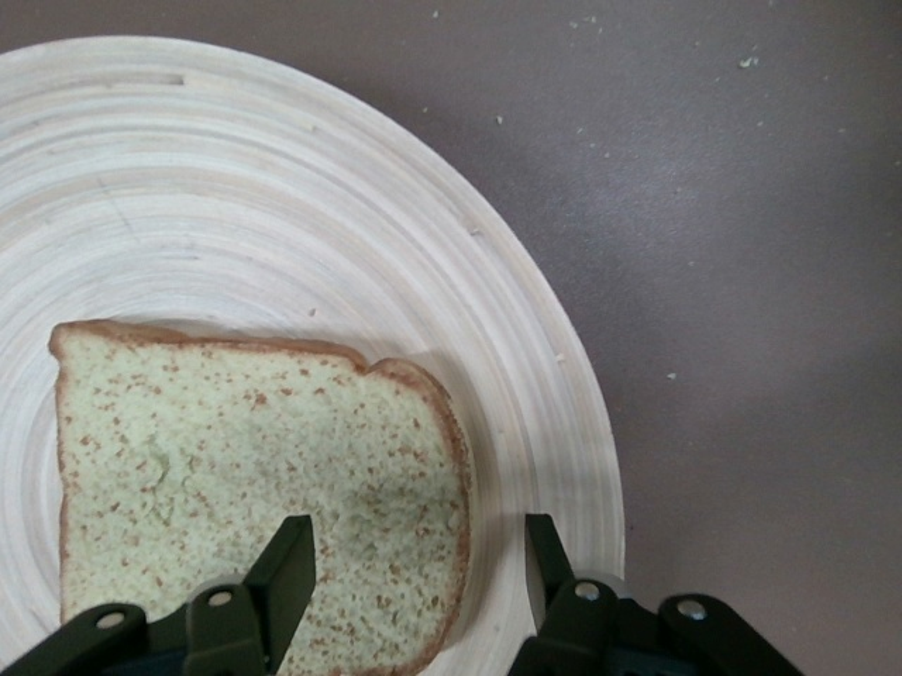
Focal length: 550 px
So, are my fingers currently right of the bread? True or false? true
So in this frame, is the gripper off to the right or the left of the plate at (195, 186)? right
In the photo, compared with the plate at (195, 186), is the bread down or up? down
